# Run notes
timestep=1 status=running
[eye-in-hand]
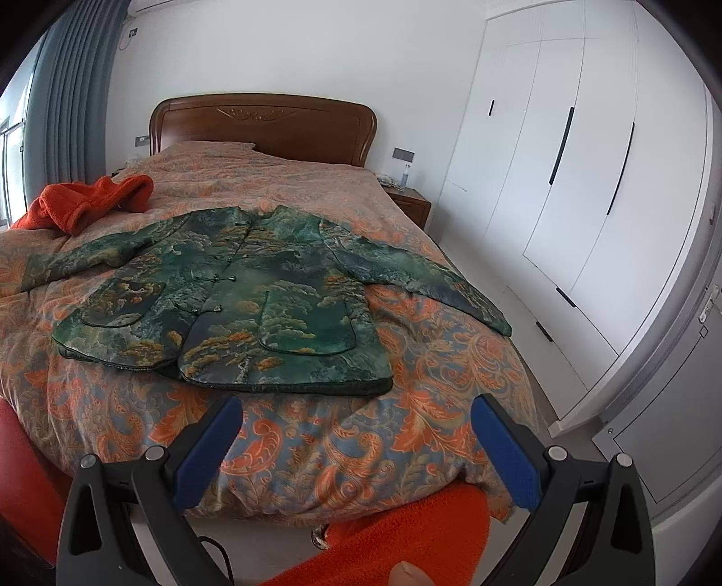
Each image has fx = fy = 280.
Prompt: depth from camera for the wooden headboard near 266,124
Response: approximately 1.68 metres

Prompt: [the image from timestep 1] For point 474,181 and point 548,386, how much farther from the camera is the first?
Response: approximately 0.77 metres

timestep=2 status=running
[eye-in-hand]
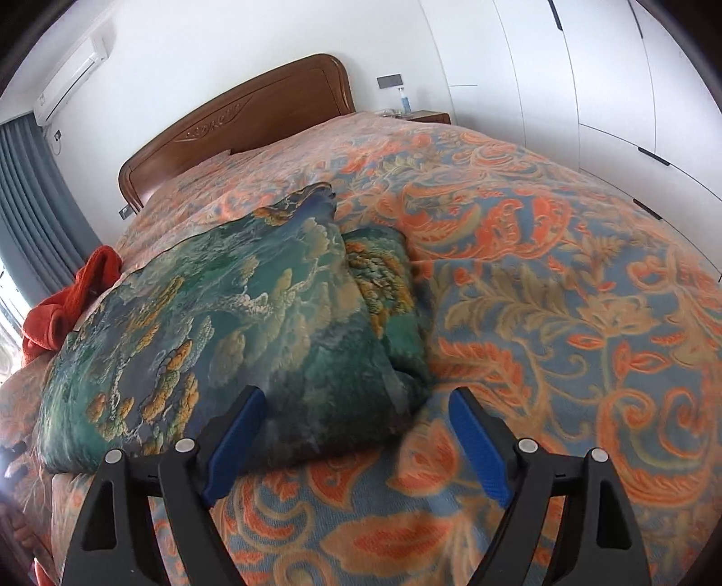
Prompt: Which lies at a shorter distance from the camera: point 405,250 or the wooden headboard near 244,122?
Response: point 405,250

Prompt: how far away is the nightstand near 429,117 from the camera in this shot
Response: approximately 1.42 metres

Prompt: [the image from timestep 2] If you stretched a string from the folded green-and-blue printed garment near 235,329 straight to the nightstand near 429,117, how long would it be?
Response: approximately 1.87 metres

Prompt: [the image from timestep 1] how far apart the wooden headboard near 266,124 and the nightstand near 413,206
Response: approximately 1.34 metres

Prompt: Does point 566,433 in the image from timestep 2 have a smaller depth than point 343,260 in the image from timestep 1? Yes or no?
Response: yes

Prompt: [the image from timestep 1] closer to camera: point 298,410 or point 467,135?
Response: point 298,410

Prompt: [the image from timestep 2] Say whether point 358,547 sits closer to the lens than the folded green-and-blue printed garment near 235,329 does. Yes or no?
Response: yes

